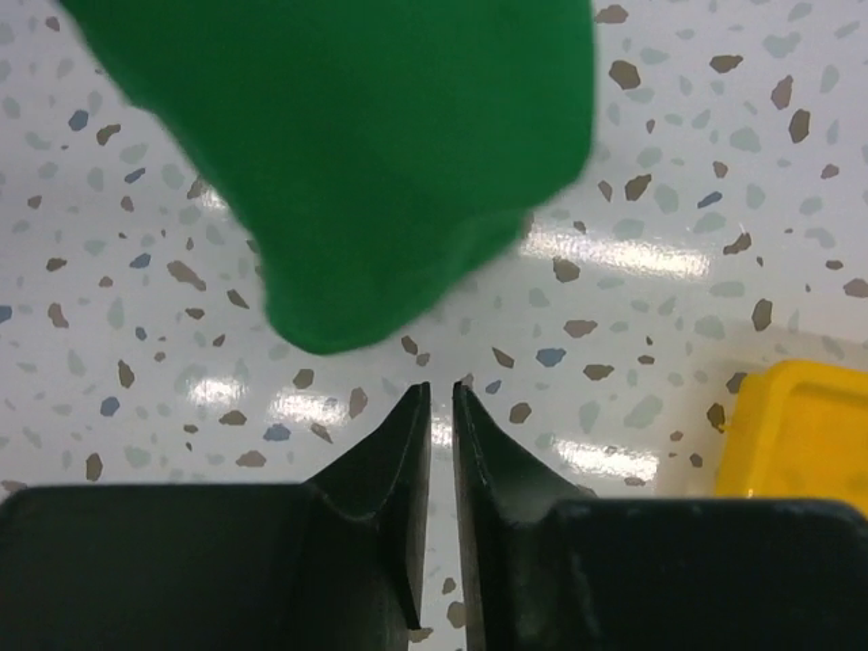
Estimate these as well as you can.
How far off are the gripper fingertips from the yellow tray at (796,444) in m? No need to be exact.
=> 0.29 m
